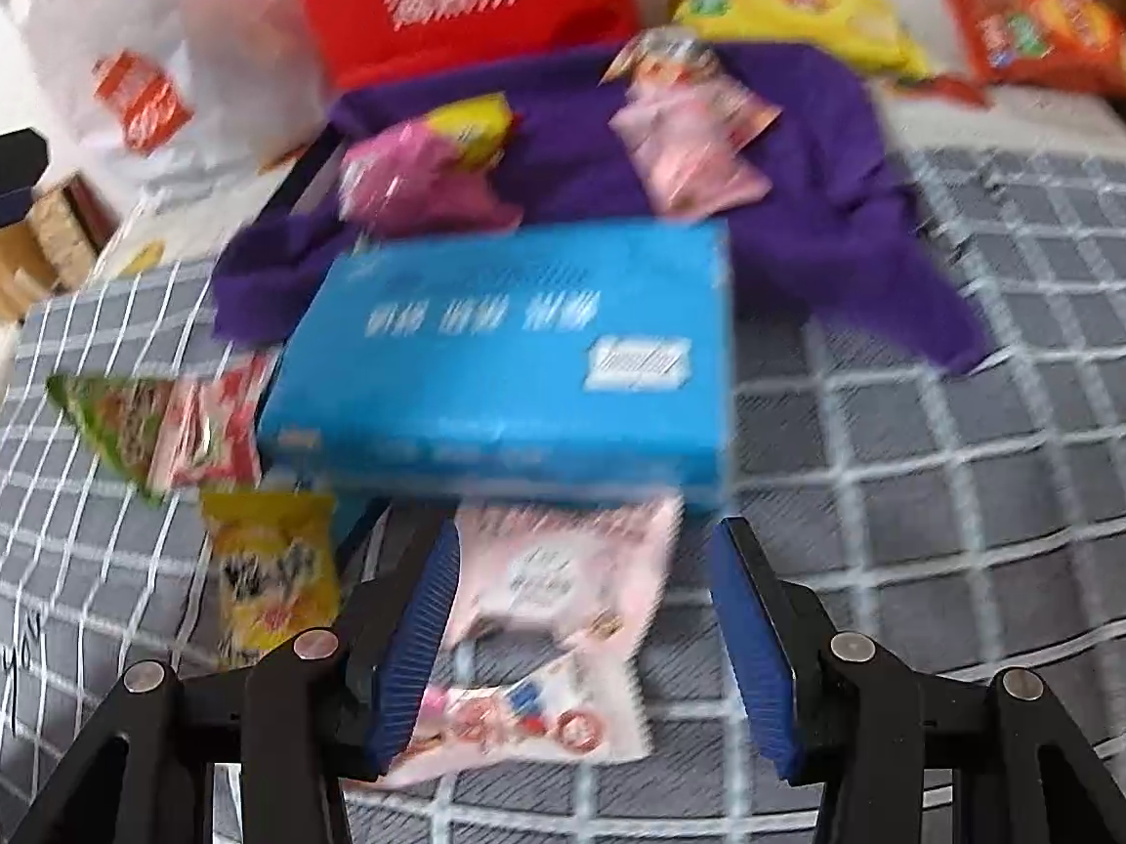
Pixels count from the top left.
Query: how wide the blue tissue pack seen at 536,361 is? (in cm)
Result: About 8.9 cm.
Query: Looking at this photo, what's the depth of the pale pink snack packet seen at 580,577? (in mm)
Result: About 174 mm.
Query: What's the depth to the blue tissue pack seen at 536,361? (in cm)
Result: About 17.4 cm.
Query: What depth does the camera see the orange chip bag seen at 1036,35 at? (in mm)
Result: About 304 mm.
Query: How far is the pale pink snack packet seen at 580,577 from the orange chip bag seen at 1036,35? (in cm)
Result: About 48.8 cm.
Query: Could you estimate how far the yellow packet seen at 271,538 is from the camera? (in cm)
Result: About 17.6 cm.
